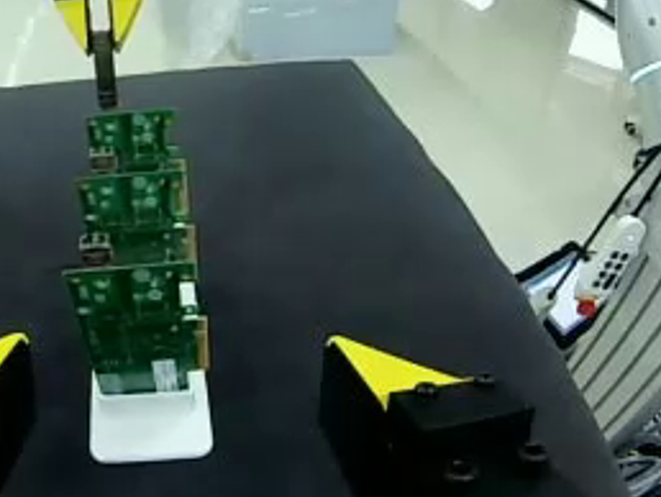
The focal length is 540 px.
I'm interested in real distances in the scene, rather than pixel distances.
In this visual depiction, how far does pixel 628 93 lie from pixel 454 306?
10.113ft

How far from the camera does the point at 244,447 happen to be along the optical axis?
0.344 m

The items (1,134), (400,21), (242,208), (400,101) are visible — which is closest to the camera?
(242,208)

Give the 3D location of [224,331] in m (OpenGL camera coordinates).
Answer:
(-0.080, -0.065, -0.411)

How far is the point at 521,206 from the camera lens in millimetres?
1919

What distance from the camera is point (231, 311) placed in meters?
0.427

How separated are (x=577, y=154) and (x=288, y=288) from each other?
216.9 cm

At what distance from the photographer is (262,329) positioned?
41.9 cm

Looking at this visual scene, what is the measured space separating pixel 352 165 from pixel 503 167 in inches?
65.35

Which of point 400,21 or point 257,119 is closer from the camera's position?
point 257,119

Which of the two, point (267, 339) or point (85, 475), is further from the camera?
point (267, 339)

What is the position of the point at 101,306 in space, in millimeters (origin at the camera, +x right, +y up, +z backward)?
(-115, -32, -257)

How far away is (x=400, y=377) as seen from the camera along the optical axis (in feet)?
0.322

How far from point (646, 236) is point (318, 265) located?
1.526 ft

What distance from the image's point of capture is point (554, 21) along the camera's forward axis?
143.68 inches

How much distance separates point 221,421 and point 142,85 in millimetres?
507

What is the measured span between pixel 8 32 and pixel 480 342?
3.157m

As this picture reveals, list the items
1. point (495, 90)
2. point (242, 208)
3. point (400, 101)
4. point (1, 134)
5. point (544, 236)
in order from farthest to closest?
point (495, 90) > point (400, 101) > point (544, 236) > point (1, 134) > point (242, 208)

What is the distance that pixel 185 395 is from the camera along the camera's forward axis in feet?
1.160

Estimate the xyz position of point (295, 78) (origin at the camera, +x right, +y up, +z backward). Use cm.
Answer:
(-4.5, 24.1, -74.1)

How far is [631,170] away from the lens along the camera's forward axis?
2203 mm

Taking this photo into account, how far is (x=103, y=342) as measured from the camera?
276 millimetres

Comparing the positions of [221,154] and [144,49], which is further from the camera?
[144,49]
